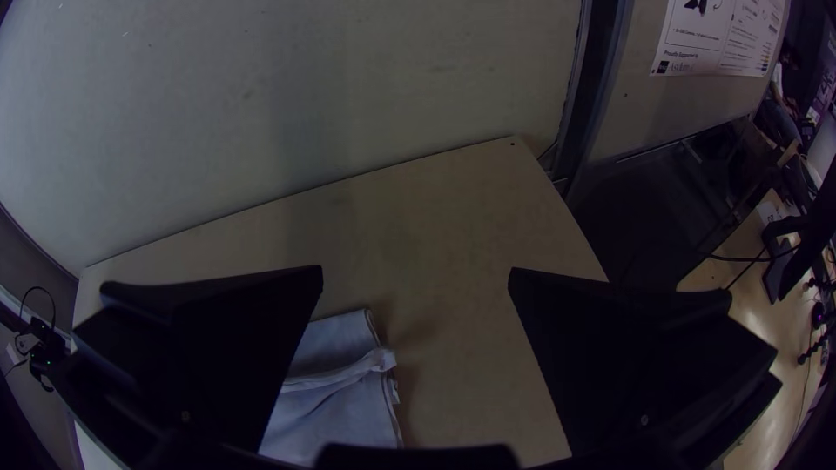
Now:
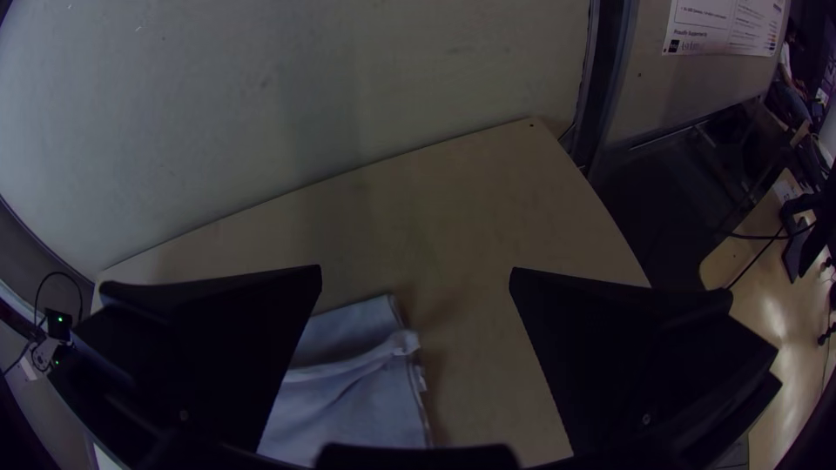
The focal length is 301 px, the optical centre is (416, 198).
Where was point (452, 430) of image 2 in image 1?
[423, 440]
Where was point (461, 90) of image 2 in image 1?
[444, 107]
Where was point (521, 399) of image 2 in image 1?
[490, 414]
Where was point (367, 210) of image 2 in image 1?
[346, 224]
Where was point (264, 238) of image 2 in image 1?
[245, 246]
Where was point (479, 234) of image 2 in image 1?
[455, 253]
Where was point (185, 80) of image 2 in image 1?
[171, 88]
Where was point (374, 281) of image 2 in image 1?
[351, 295]
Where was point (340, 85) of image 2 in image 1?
[324, 99]
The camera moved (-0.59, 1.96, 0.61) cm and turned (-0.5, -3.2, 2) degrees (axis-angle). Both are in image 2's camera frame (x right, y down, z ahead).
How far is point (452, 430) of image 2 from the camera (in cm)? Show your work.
In image 1: (423, 440)
Lens distortion: too large to triangulate
Depth by eye: about 23.3 cm
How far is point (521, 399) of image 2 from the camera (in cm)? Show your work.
In image 1: (490, 414)
Lens distortion: too large to triangulate
Depth by eye: about 23.9 cm
